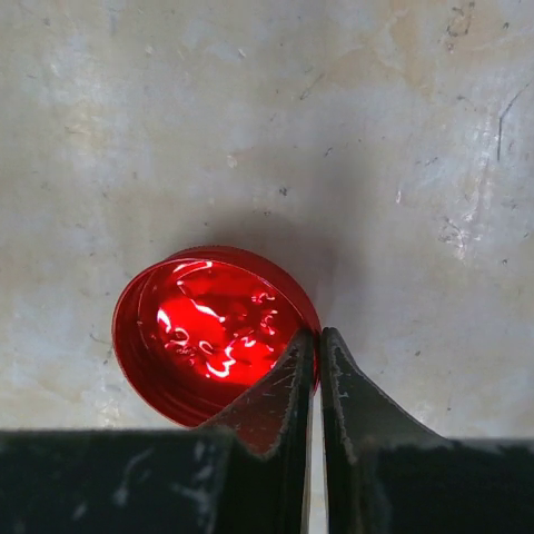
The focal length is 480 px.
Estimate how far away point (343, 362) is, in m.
0.112
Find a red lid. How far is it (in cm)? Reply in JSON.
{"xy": [215, 308], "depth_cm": 15.2}
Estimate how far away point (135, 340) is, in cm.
15.6
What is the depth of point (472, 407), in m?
0.175
